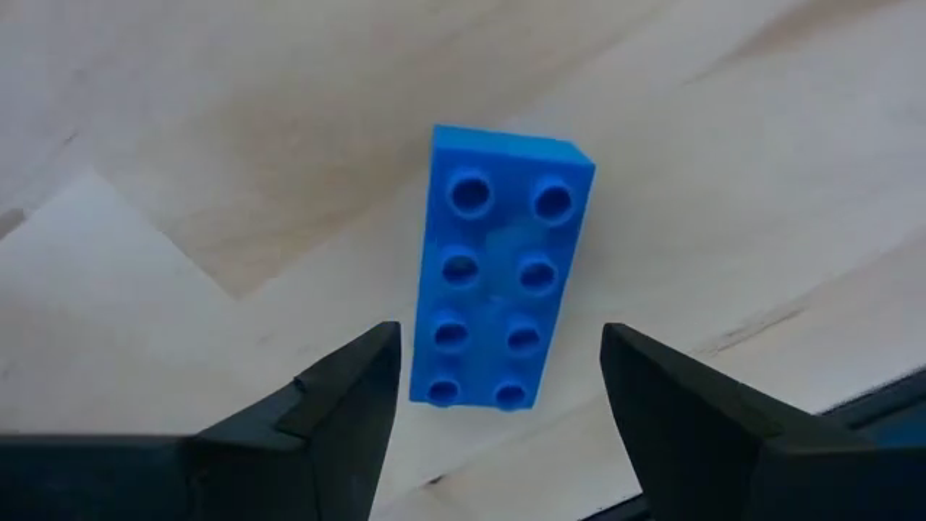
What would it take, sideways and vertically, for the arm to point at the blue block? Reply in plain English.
Aligning the claw with the blue block in the gripper's frame takes 0.1 inches to the left and 0.8 inches up.

